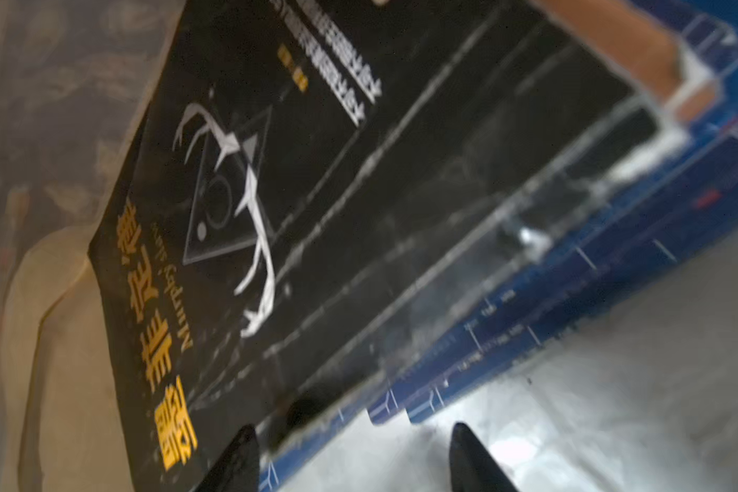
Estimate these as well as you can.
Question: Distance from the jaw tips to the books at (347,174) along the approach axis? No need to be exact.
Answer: The books at (347,174) is 0.02 meters ahead.

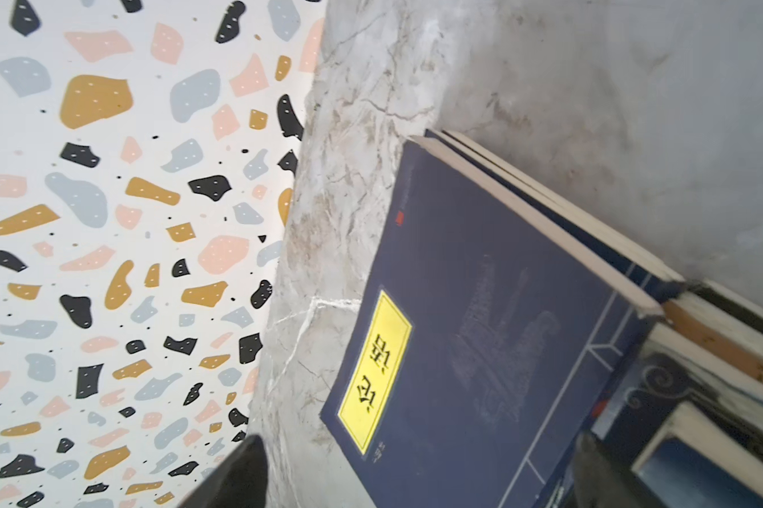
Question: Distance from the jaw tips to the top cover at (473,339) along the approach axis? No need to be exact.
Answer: The top cover at (473,339) is 0.06 meters ahead.

